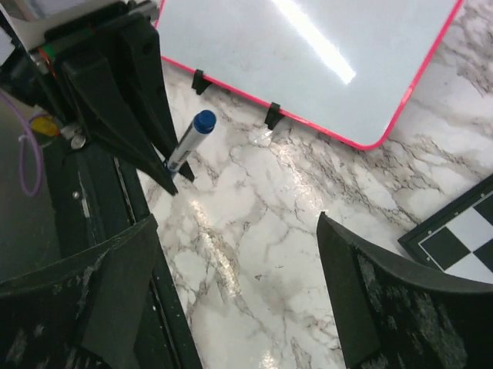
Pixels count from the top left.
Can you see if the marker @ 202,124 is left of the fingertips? yep
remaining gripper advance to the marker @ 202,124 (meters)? 0.031 m
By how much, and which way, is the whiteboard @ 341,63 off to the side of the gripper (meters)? right: 0.124 m
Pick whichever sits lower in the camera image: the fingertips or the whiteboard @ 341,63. the fingertips
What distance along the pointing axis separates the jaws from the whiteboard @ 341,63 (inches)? 10.9 in
